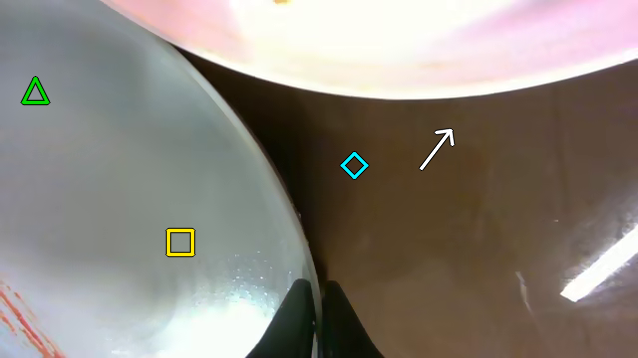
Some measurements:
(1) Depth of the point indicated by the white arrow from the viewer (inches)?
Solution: 3.2 inches.
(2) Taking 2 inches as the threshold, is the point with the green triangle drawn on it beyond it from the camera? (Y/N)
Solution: Y.
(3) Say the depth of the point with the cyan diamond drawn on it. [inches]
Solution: 3.5 inches.
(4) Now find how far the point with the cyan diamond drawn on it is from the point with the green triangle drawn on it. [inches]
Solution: 4.0 inches.
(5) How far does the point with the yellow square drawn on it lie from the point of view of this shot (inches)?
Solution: 4.2 inches.
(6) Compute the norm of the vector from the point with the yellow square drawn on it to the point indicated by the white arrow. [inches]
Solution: 3.5 inches.
